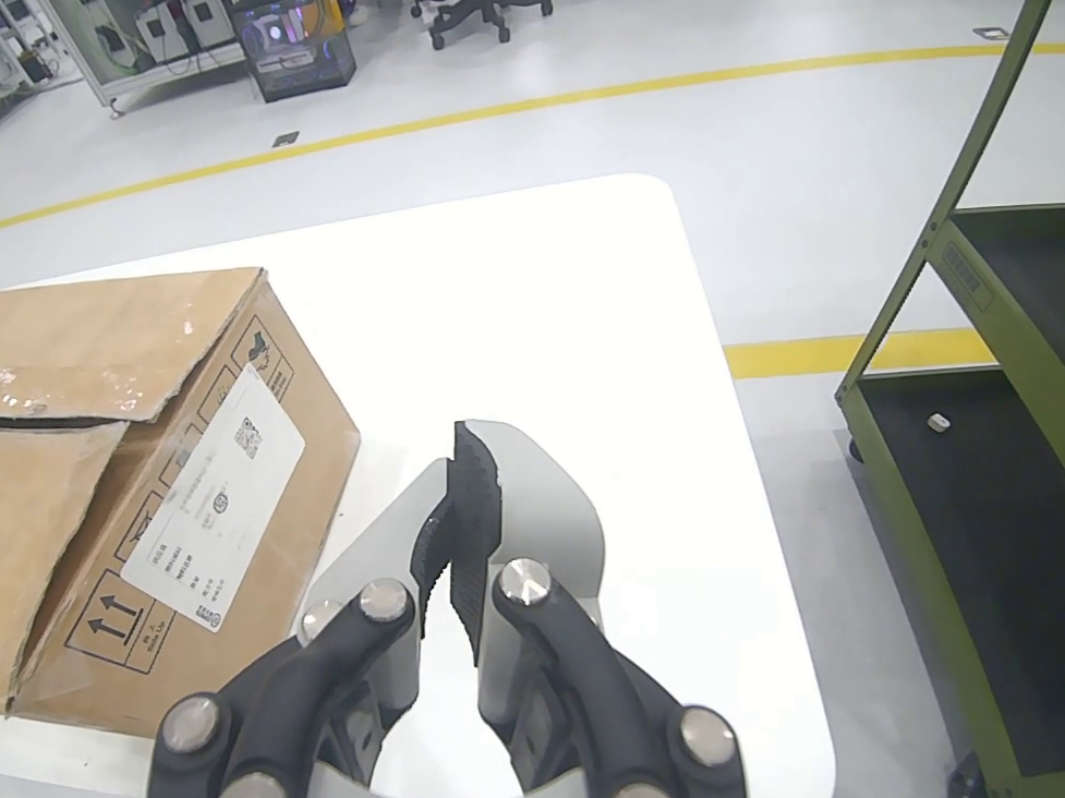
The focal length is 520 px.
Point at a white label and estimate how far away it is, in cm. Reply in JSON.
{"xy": [197, 547], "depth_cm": 27.4}
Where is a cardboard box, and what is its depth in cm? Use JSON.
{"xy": [32, 516], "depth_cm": 22.1}
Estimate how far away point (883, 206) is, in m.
1.335
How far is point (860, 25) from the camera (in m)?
1.955
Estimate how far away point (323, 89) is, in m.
2.608
